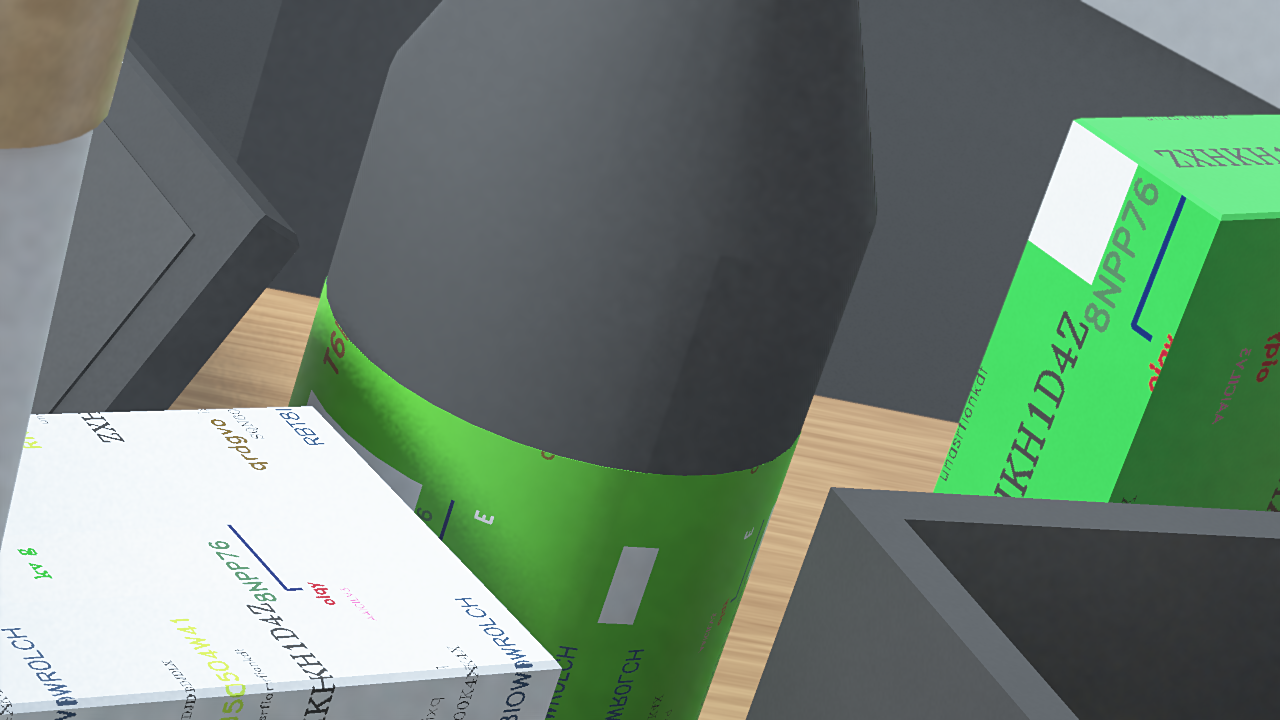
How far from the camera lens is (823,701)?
1.740 ft

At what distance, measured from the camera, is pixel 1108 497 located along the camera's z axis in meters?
0.685

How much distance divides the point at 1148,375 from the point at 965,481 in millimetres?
49

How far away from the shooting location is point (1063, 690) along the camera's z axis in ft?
1.836

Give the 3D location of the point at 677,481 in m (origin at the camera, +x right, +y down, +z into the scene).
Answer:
(0.005, 0.018, 0.568)

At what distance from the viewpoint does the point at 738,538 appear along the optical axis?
586 millimetres

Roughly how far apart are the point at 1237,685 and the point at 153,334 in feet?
0.556

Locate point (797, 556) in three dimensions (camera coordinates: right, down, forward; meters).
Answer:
(0.036, 0.045, 0.903)

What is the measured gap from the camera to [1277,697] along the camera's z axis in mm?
579

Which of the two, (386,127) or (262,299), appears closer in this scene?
(386,127)

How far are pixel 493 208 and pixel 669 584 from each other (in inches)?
2.60

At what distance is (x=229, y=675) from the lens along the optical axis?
0.453 m

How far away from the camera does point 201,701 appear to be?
44.8 centimetres

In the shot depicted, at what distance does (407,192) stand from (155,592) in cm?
11.4

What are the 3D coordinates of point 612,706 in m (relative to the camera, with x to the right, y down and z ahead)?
(-0.004, 0.052, 0.586)

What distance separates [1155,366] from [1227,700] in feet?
0.366

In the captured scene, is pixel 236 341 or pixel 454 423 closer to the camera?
pixel 454 423

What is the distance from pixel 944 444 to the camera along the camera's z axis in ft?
3.232

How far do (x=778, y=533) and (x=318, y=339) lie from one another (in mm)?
337

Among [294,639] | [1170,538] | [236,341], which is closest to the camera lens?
[294,639]

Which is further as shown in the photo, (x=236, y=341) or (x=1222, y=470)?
(x=236, y=341)

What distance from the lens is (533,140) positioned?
1.803 feet

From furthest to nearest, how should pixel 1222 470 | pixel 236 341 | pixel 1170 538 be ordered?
1. pixel 236 341
2. pixel 1222 470
3. pixel 1170 538
